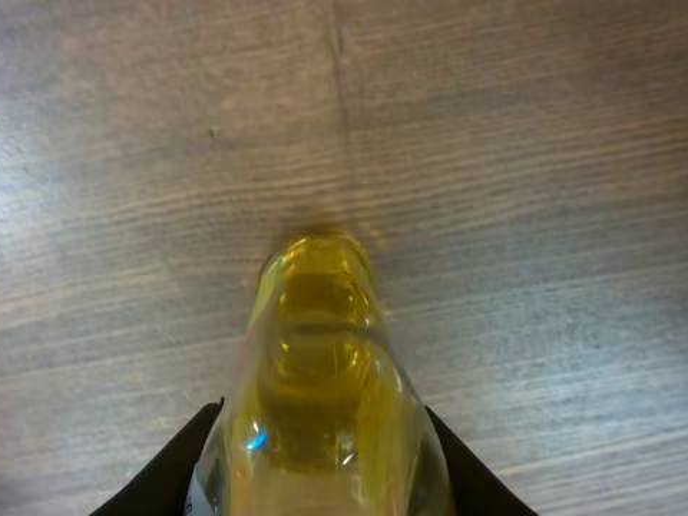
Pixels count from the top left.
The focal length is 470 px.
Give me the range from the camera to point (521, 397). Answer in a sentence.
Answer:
It's roughly 21.3 cm from the lens.
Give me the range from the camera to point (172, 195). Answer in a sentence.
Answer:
It's roughly 17.1 cm from the lens.
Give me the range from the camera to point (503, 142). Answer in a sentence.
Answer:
It's roughly 18.1 cm from the lens.
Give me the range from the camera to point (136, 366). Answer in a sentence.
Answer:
It's roughly 18.7 cm from the lens.
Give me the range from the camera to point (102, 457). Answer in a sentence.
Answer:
It's roughly 19.6 cm from the lens.
